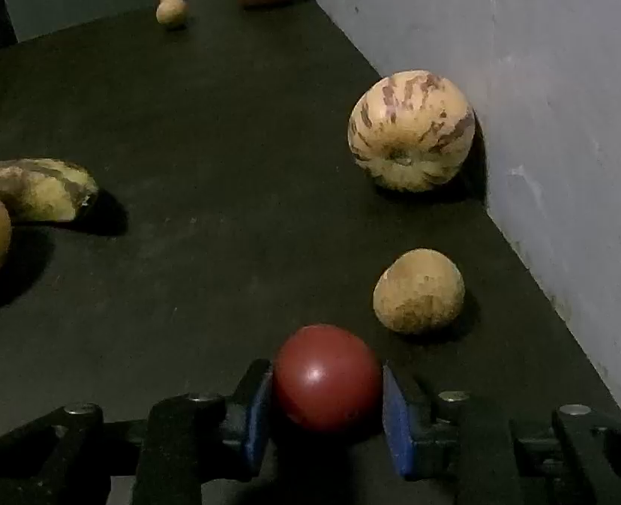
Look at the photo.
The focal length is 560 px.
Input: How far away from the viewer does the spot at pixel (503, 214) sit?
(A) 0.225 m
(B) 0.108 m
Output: (A) 0.225 m
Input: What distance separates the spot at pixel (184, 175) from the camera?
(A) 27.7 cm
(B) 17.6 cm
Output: (A) 27.7 cm
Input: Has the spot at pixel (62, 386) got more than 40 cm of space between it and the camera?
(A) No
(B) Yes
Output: (A) No
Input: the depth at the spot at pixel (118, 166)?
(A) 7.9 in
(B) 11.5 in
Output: (B) 11.5 in
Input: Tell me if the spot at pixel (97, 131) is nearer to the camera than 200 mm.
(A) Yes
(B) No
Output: (B) No
